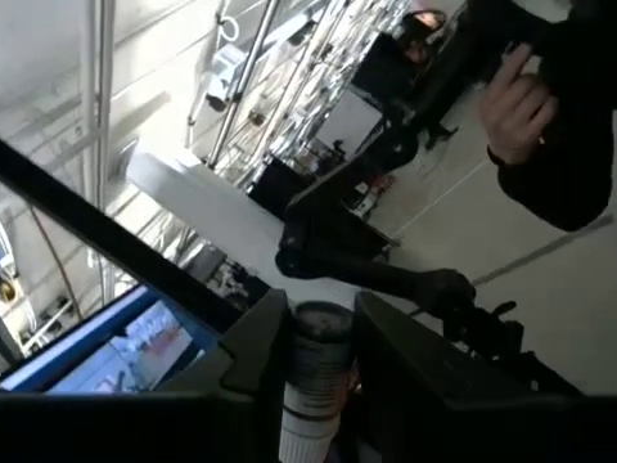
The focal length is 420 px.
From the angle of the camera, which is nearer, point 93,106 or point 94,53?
point 94,53

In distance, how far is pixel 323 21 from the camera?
4291 mm

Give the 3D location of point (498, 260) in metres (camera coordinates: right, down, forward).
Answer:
(1.197, 0.184, 2.710)

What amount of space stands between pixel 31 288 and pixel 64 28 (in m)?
2.195

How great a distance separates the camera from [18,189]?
45.4 cm

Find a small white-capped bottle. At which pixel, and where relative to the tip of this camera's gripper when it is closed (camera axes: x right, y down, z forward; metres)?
(315, 373), offset (-0.002, 0.012, -0.014)

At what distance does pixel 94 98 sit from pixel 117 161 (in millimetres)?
1019

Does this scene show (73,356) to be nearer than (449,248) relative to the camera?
Yes

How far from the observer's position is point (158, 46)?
3249 mm

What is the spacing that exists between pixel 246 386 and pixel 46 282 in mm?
4136

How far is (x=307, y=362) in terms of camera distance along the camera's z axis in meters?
0.095

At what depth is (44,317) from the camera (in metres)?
3.509

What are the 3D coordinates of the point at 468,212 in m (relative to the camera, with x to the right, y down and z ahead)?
(1.328, -0.154, 3.559)

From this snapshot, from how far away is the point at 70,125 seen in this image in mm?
2828

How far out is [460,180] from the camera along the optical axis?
13.419 feet

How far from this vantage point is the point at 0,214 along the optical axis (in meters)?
2.772

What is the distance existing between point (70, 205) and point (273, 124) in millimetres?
4359

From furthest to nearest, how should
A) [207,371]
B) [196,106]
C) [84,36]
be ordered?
[196,106], [84,36], [207,371]
